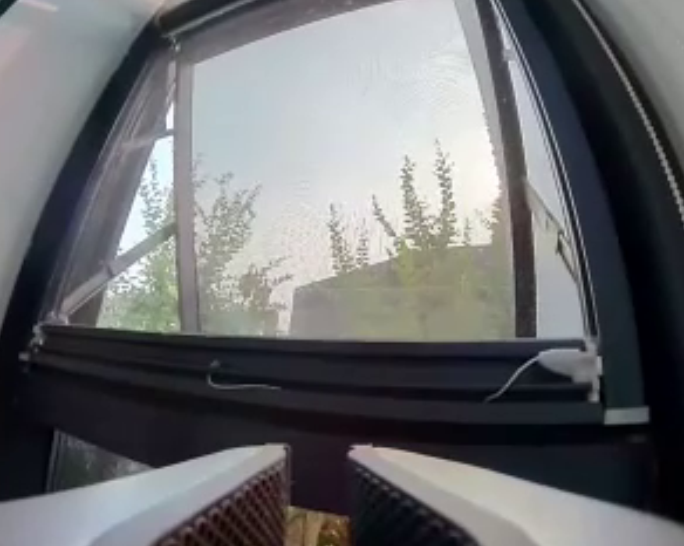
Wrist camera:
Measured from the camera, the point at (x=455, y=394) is 239 millimeters away.
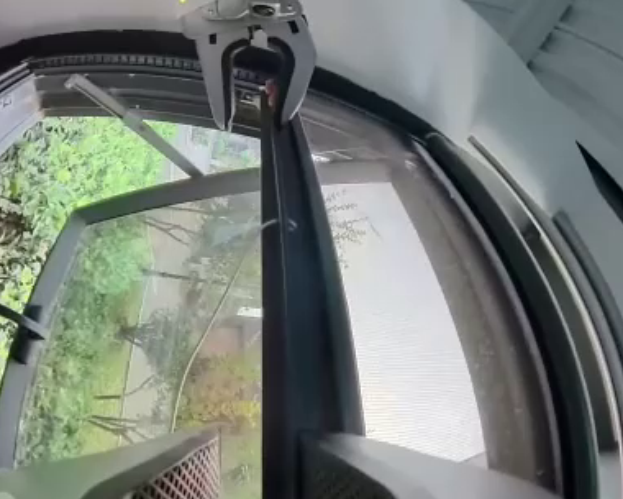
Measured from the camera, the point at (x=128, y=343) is 300 millimeters away.
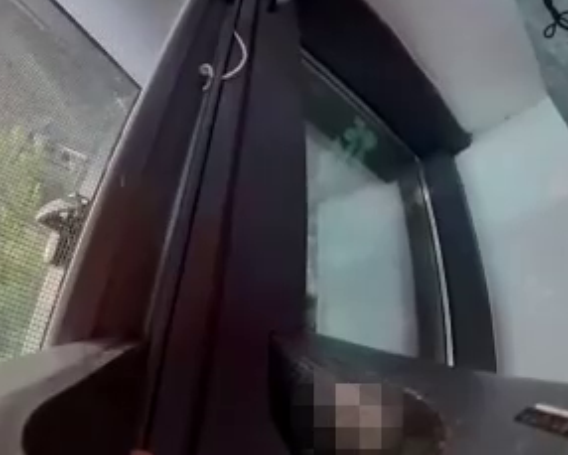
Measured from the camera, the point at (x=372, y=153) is 740 millimeters away.
